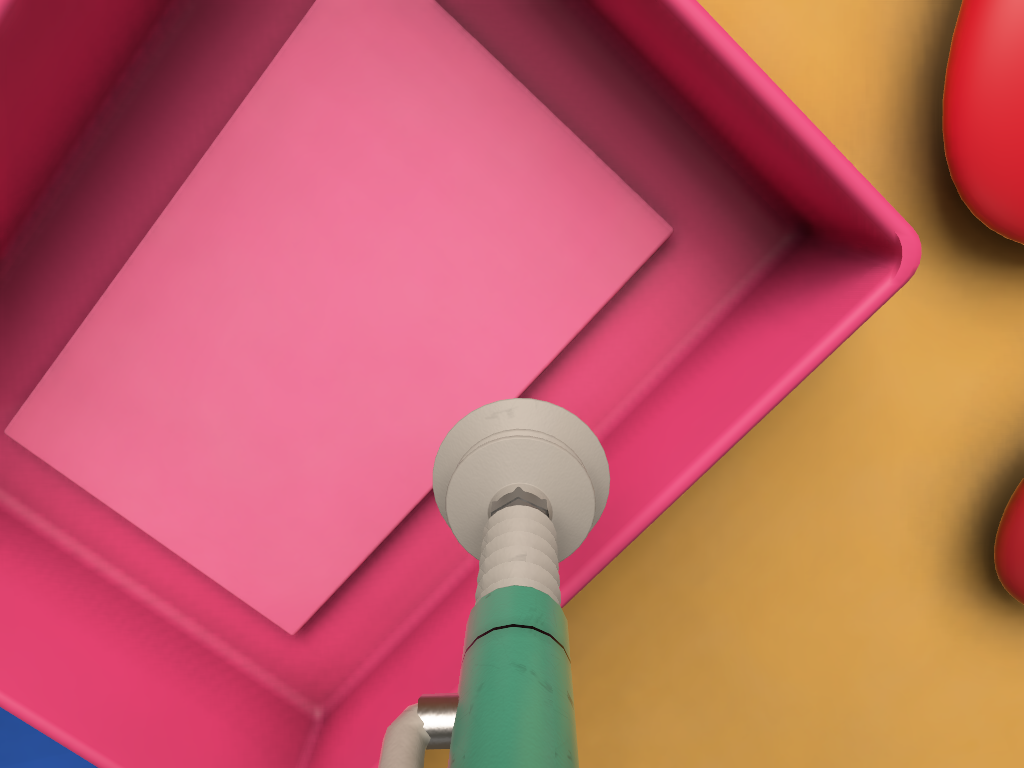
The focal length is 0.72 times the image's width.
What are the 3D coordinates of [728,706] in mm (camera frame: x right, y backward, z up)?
(114, -393, -170)

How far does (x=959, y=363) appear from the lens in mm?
335

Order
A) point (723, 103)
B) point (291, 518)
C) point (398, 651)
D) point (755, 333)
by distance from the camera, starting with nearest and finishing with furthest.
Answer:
point (723, 103) < point (755, 333) < point (291, 518) < point (398, 651)

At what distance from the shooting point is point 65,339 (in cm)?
32.7

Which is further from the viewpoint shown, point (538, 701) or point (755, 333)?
point (755, 333)

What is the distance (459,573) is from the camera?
14.18 inches

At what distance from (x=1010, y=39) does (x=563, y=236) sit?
0.553 ft

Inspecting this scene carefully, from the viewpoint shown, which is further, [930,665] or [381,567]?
[930,665]

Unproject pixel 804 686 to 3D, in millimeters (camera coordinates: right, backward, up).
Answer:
(153, -389, -158)

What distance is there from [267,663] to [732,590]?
23.7cm

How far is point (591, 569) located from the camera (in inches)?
10.48

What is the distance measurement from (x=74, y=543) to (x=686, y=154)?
332 millimetres

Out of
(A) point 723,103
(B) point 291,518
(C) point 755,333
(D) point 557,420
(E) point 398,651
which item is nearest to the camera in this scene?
(D) point 557,420

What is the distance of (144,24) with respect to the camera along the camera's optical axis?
0.279 meters

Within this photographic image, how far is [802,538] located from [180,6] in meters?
0.355

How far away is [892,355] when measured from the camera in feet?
1.097

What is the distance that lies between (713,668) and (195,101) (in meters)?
0.358

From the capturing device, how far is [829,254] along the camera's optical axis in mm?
278

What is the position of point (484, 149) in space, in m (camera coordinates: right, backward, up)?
(-0.011, -0.291, 0.092)

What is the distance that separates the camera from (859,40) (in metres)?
0.295

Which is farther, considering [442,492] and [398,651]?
[398,651]

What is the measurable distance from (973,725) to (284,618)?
36.3 cm

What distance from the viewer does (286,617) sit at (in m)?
0.357
